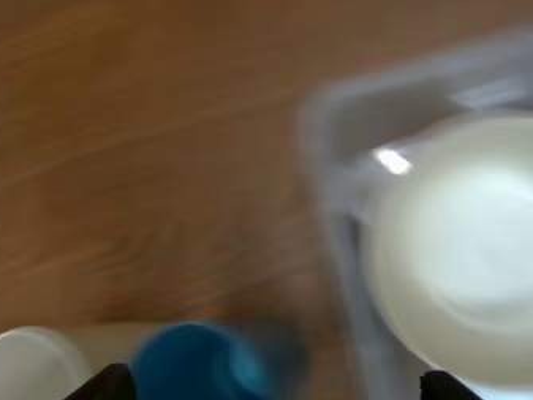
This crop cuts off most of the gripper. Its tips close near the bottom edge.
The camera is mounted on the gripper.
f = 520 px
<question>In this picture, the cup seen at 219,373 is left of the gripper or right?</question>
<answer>left</answer>
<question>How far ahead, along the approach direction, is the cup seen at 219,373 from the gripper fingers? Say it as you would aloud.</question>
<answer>twenty-four centimetres</answer>
